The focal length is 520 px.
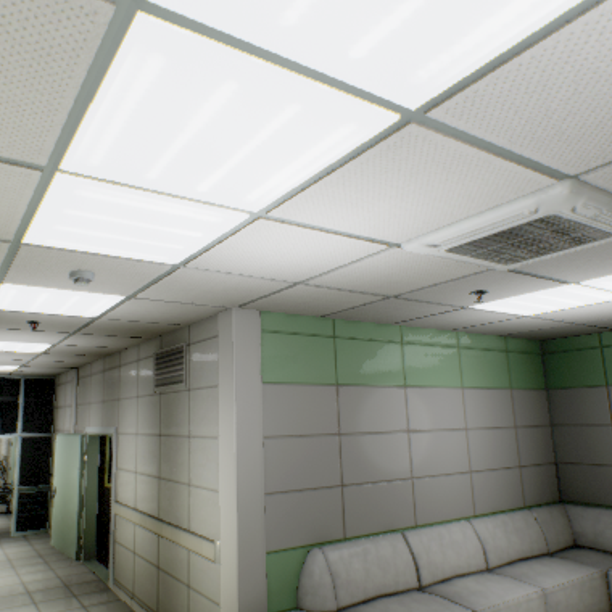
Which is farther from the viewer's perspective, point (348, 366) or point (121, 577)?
point (121, 577)

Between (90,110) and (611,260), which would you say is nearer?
(90,110)

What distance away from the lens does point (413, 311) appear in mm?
5280

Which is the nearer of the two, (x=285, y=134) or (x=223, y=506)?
(x=285, y=134)

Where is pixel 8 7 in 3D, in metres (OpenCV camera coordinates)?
(-0.74, -0.74, 1.22)

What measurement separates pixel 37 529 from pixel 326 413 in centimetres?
839

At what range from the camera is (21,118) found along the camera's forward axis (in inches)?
65.4

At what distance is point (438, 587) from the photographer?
516 centimetres

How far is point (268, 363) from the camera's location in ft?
16.0

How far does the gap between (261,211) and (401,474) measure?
401 centimetres

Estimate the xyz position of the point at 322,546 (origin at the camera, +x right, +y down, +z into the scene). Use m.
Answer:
(0.13, 2.23, 4.75)

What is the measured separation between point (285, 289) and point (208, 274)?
765 mm

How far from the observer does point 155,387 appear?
6088mm

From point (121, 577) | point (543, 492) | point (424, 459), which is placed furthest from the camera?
point (543, 492)

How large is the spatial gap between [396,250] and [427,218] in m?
0.53

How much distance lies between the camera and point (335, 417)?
5257 millimetres

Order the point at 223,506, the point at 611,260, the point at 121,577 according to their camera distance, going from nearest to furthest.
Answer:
the point at 611,260, the point at 223,506, the point at 121,577

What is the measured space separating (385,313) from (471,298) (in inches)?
33.2

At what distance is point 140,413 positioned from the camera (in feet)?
21.3

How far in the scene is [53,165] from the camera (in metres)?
2.00

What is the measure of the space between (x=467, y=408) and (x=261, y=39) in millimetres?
5868

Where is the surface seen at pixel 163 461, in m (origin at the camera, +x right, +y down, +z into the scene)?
(-1.66, 1.81, 5.75)

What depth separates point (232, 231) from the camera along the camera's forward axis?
2853 mm
